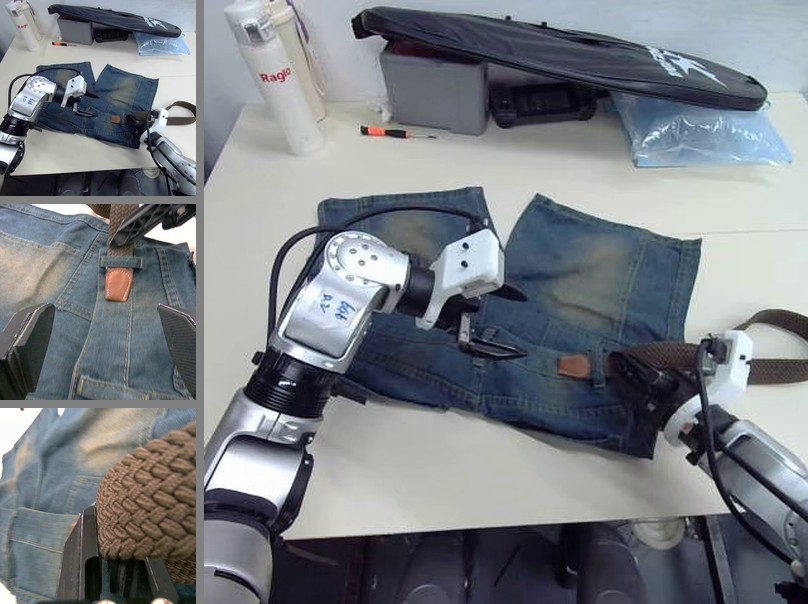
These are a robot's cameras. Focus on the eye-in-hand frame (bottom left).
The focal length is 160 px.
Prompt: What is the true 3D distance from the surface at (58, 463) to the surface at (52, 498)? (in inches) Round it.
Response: 2 in or so.

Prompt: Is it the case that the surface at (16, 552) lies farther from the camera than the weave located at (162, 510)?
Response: Yes

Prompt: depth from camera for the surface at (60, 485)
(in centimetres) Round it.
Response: Somewhere near 20 cm.

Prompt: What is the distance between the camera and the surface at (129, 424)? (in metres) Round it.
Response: 0.16 m.

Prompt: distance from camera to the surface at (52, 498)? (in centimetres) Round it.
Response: It's about 20 cm away.

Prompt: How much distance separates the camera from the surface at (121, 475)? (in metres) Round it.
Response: It's roughly 0.06 m from the lens.

